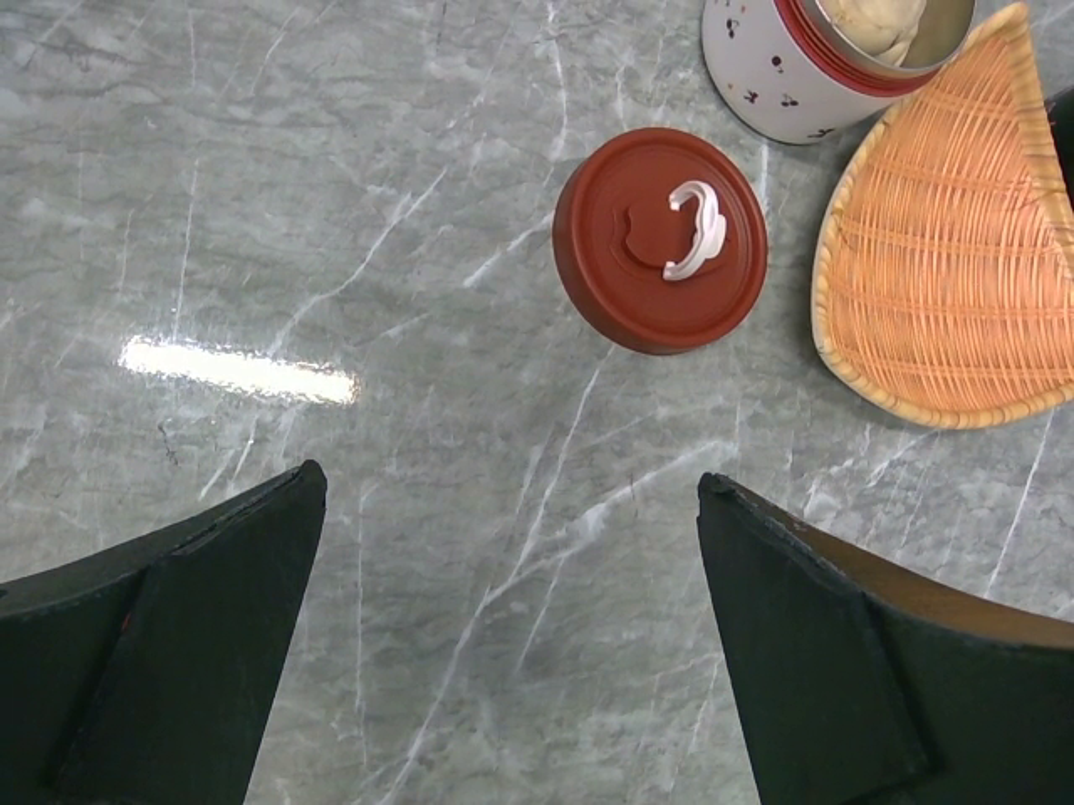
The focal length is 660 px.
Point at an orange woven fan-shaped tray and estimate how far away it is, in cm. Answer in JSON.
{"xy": [945, 314], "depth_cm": 39.8}
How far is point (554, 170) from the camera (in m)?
0.333
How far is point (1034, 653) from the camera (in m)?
0.049
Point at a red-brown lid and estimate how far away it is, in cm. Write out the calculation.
Location: (616, 230)
Edges: (609, 141), (710, 342)
Apparent size = sqrt((710 - 609)^2 + (342 - 141)^2) = 225 px
Actual size: about 11.2 cm
Distance from the camera = focal length * actual size / apparent size = 660 * 11.2 / 225 = 32.9 cm
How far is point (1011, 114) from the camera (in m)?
0.381
